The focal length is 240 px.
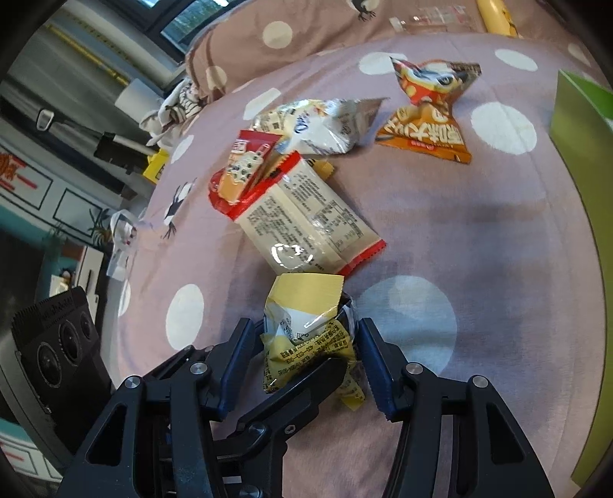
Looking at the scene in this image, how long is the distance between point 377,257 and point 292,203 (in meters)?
0.066

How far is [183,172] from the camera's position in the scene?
0.338 m

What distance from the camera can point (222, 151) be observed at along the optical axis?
293 millimetres

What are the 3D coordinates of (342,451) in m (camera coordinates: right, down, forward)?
(0.022, 0.112, 0.106)

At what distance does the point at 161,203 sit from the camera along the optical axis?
340mm

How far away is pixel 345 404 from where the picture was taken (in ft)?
0.374

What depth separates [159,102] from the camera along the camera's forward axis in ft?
2.354

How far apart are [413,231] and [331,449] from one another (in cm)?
14.4

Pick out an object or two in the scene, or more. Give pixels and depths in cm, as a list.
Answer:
- long beige packet (307, 226): 15.2 cm
- yellow packet (307, 330): 9.1 cm
- red packet (245, 176): 17.7 cm
- orange packet (429, 126): 13.2 cm
- white packet (322, 126): 15.9 cm

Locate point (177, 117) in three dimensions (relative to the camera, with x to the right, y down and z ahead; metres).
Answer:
(-0.334, -0.379, 0.470)

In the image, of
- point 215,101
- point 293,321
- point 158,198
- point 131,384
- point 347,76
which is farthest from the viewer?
point 215,101

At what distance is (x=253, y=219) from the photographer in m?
0.163

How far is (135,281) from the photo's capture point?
0.956ft

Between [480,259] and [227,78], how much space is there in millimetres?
607

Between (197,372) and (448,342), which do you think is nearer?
(197,372)

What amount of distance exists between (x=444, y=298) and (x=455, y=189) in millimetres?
76

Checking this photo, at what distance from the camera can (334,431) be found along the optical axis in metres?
0.113

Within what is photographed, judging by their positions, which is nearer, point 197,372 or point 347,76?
point 197,372
